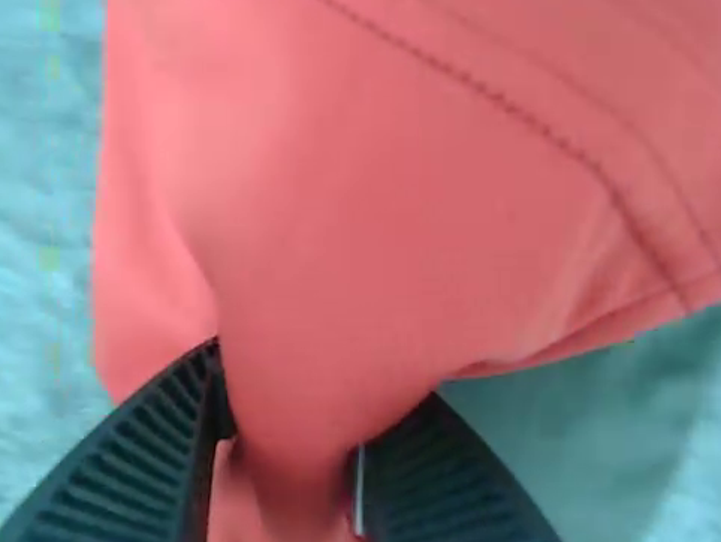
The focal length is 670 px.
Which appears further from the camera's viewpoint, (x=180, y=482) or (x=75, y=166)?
(x=75, y=166)

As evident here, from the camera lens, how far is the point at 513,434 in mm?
220

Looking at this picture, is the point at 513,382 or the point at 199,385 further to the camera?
the point at 513,382

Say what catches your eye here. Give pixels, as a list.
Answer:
- red shirt (413, 157)

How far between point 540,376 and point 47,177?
17.9cm

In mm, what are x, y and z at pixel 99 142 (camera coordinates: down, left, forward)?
(-44, 90, 229)

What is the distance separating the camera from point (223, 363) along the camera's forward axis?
0.416 feet

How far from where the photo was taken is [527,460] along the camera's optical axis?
222mm

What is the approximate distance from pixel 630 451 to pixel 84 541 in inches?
7.41

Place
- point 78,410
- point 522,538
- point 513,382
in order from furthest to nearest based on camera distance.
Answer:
point 78,410, point 513,382, point 522,538

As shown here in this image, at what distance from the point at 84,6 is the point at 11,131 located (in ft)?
0.161

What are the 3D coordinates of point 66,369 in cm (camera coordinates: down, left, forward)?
(3.6, 10.8, 24.6)

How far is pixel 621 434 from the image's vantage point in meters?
0.222

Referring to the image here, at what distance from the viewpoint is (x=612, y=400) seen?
21.9cm

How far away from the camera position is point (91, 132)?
0.751 ft

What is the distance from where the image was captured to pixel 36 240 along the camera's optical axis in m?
0.235

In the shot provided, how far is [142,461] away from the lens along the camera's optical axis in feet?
0.311

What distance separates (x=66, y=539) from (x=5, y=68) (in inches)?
7.57
